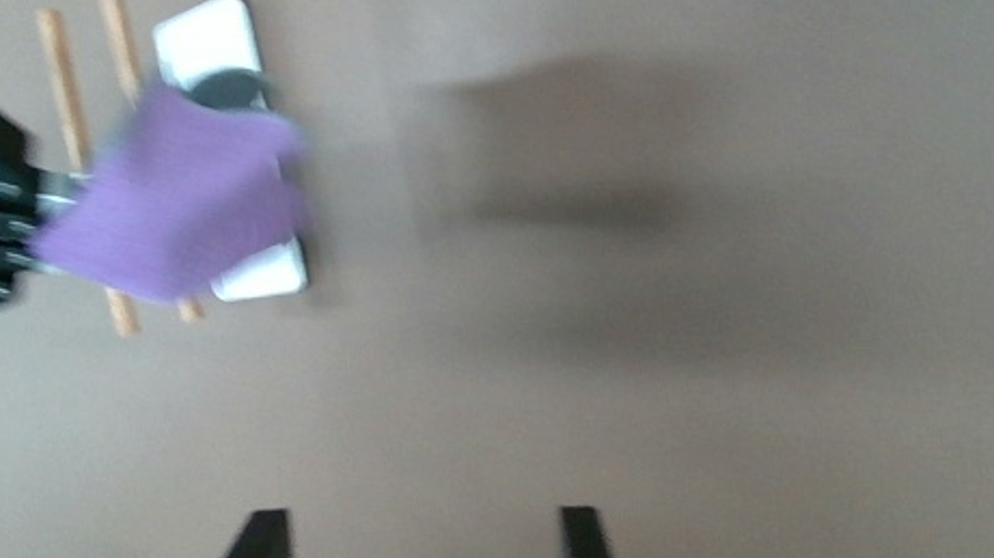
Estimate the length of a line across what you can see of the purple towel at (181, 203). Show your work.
True size ≈ 7.6 cm
Edges: (113, 151), (250, 256)
Size in pixels = √((250 - 113)² + (256 - 151)²) = 173 px
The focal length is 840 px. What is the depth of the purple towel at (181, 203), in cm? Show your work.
Depth = focal length · true size / size in pixels = 840 · 7.6 / 173 = 36.9 cm
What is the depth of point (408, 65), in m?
0.582
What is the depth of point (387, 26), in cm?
58.5
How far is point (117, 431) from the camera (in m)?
0.843
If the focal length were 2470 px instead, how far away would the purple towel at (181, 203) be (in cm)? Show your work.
Depth = focal length · true size / size in pixels = 2470 · 7.6 / 173 = 108.5 cm
